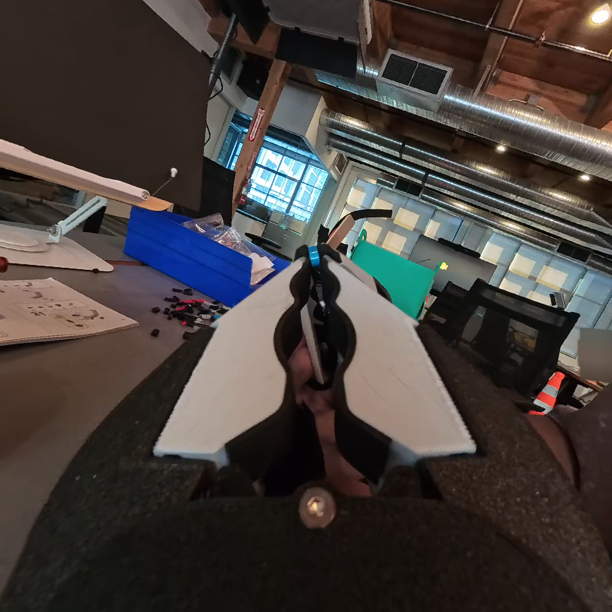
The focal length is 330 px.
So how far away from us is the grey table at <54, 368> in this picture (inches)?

11.1

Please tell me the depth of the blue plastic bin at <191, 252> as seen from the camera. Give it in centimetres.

62.4

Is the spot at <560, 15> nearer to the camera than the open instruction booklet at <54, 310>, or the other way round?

open instruction booklet at <54, 310>

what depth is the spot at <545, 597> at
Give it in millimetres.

43

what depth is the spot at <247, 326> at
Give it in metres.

0.095

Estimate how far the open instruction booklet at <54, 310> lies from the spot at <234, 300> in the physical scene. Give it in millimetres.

287

